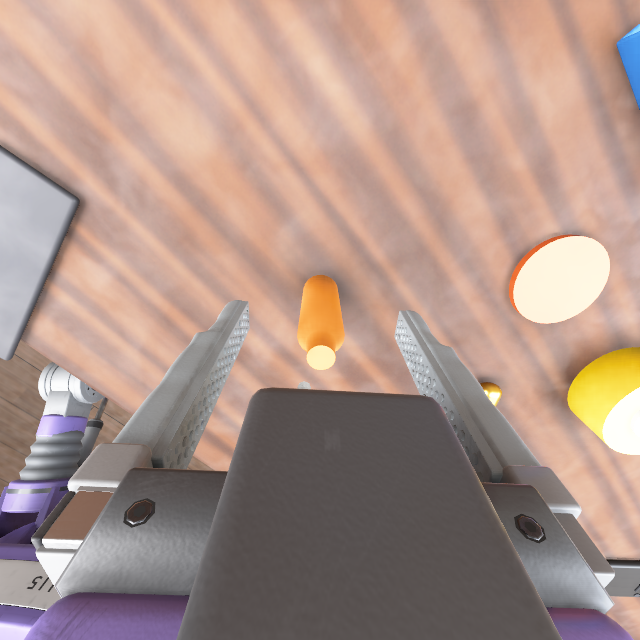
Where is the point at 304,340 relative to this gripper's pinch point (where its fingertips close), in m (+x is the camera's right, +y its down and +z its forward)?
(-0.010, 0.011, -0.007)

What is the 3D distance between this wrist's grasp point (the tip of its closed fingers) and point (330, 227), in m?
0.08

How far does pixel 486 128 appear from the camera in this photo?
186 mm

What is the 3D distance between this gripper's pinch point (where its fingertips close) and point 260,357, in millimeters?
107

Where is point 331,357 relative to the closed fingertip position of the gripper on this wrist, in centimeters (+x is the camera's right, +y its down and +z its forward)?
(0.4, 1.8, -2.1)

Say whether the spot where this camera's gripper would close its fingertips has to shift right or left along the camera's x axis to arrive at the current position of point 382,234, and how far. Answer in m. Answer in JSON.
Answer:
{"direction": "right", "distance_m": 0.041}

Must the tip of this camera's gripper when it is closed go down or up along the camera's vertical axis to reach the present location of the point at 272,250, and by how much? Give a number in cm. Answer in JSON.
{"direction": "up", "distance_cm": 4.9}

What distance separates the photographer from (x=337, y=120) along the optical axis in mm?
184

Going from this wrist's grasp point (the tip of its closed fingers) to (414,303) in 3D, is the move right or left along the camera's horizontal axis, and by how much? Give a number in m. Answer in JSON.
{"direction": "right", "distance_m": 0.071}

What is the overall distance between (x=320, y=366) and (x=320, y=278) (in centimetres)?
8.5

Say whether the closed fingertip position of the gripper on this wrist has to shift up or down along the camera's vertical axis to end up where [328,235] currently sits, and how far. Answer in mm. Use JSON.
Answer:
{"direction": "up", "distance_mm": 58}

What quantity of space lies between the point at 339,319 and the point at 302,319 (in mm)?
20

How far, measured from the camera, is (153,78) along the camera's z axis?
0.17 metres

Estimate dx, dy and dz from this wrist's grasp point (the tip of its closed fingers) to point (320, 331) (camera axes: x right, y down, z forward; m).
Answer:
(-0.002, 0.006, -0.013)

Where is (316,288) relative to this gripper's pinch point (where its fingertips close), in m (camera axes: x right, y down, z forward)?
(-0.004, -0.020, 0.031)

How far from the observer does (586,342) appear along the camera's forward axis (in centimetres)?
25.0

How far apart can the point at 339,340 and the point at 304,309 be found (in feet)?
0.10

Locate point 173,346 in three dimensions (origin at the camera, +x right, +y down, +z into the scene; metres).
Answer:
(-0.120, 0.022, 0.252)

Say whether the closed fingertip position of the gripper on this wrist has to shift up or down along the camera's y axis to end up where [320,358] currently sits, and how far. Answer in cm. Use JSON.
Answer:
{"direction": "down", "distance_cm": 1.9}

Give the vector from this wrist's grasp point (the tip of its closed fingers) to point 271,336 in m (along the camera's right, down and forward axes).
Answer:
(-0.041, 0.014, 0.079)
